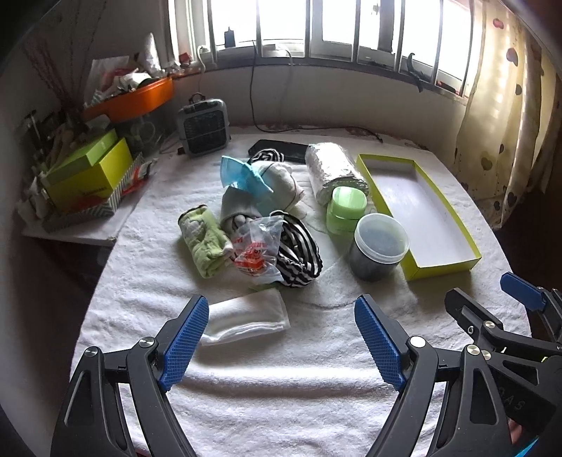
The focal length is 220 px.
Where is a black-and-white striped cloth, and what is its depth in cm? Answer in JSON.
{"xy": [299, 262], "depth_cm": 23.3}
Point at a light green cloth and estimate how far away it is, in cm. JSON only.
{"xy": [209, 245], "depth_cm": 25.7}
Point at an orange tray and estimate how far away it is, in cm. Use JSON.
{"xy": [125, 107], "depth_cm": 38.5}
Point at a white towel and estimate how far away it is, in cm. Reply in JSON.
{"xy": [305, 389], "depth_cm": 17.7}
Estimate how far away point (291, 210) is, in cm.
34.3
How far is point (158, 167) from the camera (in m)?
0.454
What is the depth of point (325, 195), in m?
0.311
